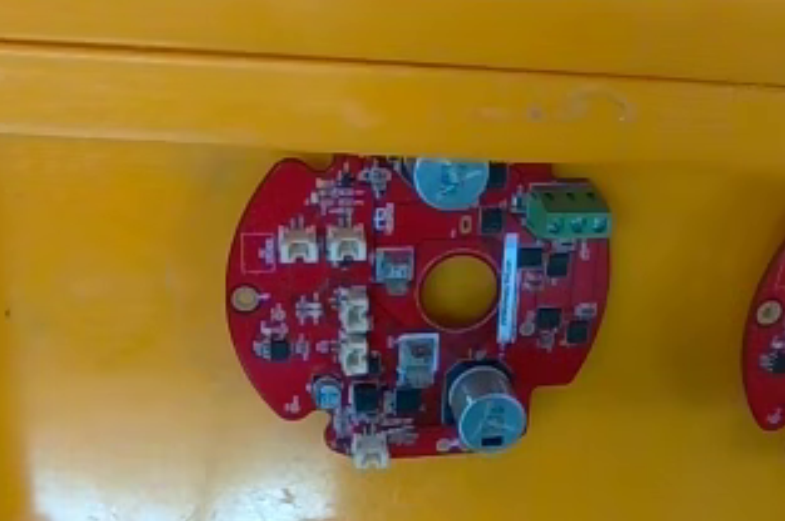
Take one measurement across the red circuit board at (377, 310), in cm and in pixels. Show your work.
Physical size ~ 9.1 cm
Edge pixels: (227, 304), (601, 320)
Size in pixels = sqrt((601 - 227)**2 + (320 - 304)**2) = 374 px
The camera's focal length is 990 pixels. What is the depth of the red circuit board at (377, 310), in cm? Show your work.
Depth = focal length * physical size / size in pixels = 990 * 9.1 / 374 = 24.1 cm
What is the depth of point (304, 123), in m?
0.160
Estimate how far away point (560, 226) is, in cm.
22.4
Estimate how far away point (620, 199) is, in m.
0.234
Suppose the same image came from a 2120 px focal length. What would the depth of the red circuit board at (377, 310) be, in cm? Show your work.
Depth = focal length * physical size / size in pixels = 2120 * 9.1 / 374 = 51.6 cm
